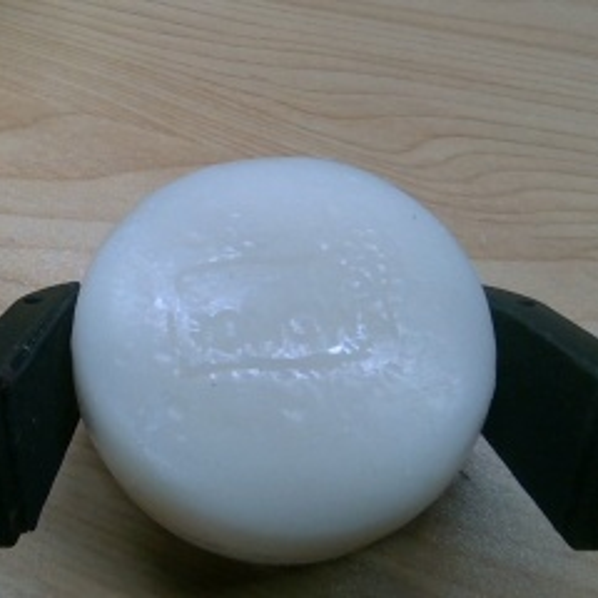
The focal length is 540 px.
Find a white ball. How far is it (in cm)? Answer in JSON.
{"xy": [282, 337], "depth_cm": 7.3}
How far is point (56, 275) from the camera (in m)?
0.12
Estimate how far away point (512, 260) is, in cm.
12.6
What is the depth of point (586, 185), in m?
0.14
